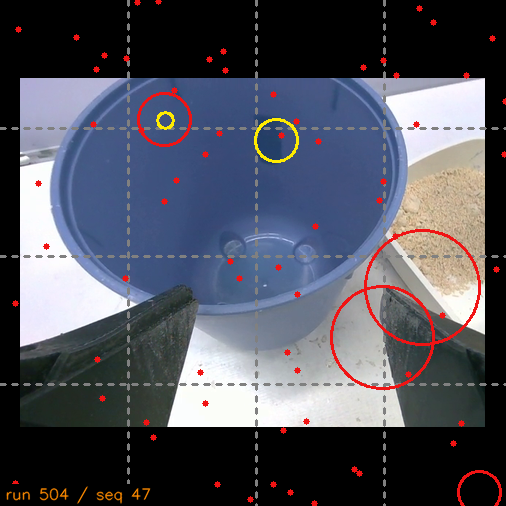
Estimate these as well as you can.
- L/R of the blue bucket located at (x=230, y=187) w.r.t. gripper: Left
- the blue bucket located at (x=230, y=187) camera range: 41 centimeters
